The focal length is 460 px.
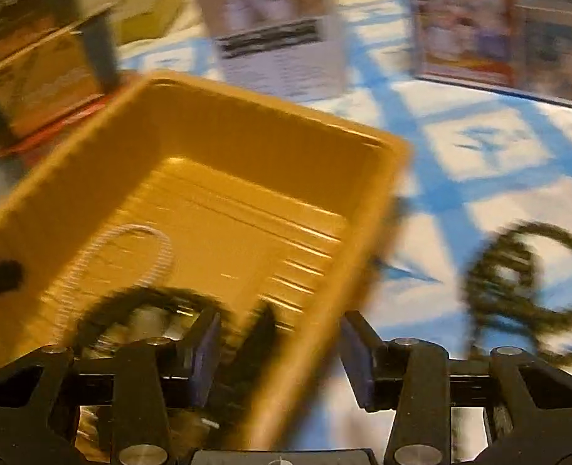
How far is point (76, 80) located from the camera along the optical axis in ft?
1.396

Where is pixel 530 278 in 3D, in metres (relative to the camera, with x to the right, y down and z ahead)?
(0.145, 0.029, 0.252)

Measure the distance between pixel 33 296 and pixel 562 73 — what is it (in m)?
0.465

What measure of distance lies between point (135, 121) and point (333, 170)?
0.498ft

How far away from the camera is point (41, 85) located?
0.408 metres

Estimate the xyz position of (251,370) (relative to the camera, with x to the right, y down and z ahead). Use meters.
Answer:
(-0.018, 0.074, 0.243)

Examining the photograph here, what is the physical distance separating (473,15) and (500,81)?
0.069m

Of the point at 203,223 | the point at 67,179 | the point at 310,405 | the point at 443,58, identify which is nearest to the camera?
the point at 310,405

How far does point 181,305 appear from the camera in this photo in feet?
0.881

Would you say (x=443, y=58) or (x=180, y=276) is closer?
(x=180, y=276)

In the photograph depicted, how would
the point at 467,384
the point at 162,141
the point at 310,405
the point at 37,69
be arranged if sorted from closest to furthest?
the point at 467,384 → the point at 310,405 → the point at 162,141 → the point at 37,69

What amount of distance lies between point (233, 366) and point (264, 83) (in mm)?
338

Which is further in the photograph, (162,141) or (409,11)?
(409,11)

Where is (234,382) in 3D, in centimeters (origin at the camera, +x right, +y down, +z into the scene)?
(-2.6, 7.8, 23.4)

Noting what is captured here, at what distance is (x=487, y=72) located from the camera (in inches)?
16.14

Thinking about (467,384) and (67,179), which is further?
(67,179)

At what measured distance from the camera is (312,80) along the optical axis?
1.570 ft

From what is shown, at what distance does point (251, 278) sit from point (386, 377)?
21.5cm

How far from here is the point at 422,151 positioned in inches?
14.76

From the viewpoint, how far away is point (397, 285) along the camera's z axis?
281mm

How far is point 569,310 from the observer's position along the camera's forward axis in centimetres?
22.9

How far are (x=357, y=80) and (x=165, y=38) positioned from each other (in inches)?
20.76

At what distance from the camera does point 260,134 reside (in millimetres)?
334
